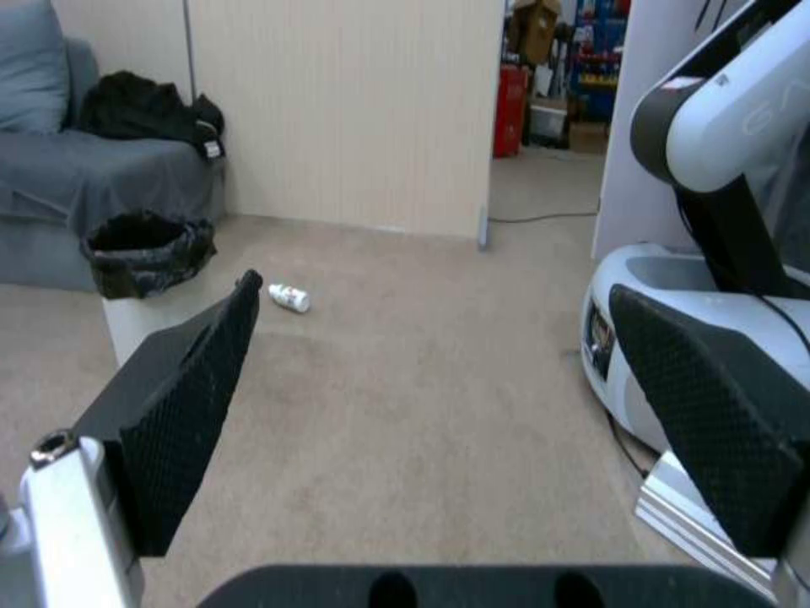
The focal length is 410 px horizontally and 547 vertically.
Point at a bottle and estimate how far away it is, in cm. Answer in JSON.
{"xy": [291, 298], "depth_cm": 118.7}
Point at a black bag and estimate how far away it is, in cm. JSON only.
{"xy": [127, 254], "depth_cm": 76.0}
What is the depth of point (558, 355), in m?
1.087
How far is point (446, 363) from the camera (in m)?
1.033
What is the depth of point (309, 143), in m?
1.780
